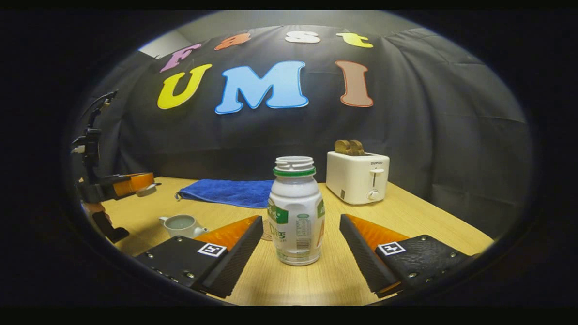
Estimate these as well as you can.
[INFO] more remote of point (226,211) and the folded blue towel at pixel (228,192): folded blue towel at pixel (228,192)
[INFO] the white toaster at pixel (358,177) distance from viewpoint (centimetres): 31
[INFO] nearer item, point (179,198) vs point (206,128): point (179,198)
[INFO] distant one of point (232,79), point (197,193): point (232,79)
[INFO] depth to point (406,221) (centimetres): 21
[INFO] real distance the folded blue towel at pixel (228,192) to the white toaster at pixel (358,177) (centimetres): 35
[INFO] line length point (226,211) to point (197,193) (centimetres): 14
